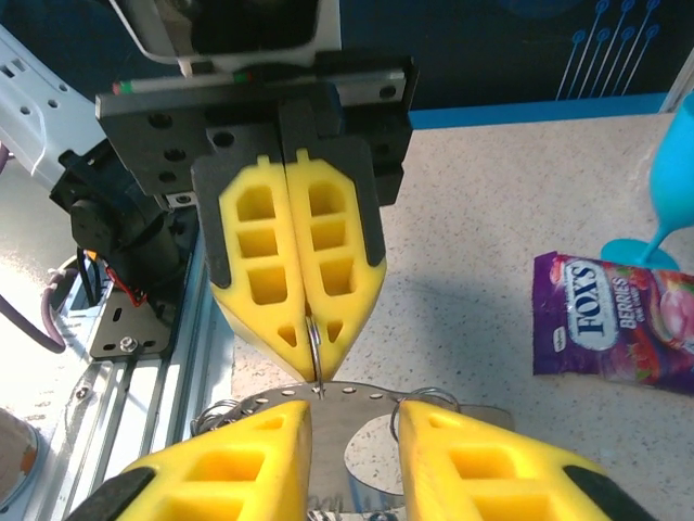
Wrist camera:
Operator: Compare the depth of the spot at (664,213) and the spot at (639,126). Which is farther?
Robot: spot at (639,126)
Operator: Distance of the spot at (218,100) from the lens (centimetres)? Just the number.
Robot: 12.9
Operator: How far apart, point to point, are the spot at (625,360) and the spot at (12,270) (centimetres)? Just the number.
Robot: 59.3
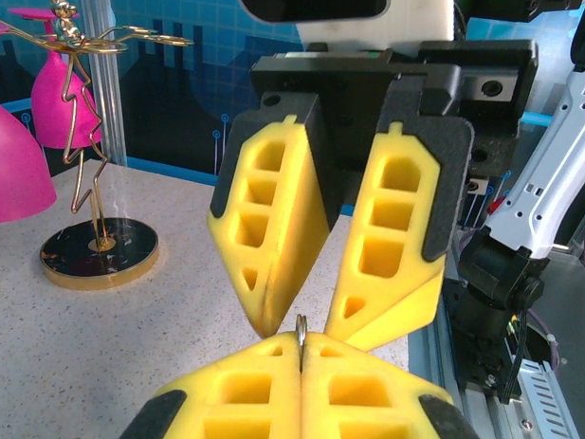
Operator: Compare the depth of the spot at (183,367) and the spot at (388,392). Which is farther?
Robot: spot at (183,367)
Operator: Distance of the spot at (539,5) from the lens (centimetres)? Just the number.
Robot: 17.8
Operator: How far apart, point to point, are the spot at (427,351) and the spot at (394,179) (centimetres)? Just the number.
Robot: 42.0
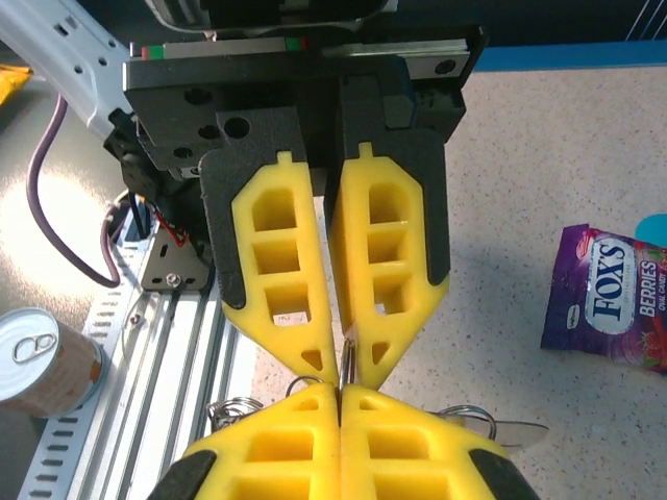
Operator: Compare the depth of the spot at (238,417) and the spot at (436,225). Which is farther?
Robot: spot at (238,417)
Operator: Distance of the spot at (452,116) from the lens (centimetres)? Just the number.
Robot: 13.3
Operator: How far apart, point to point, are the spot at (436,225) and the spot at (252,455) (centimetres)? Just the number.
Robot: 6.8
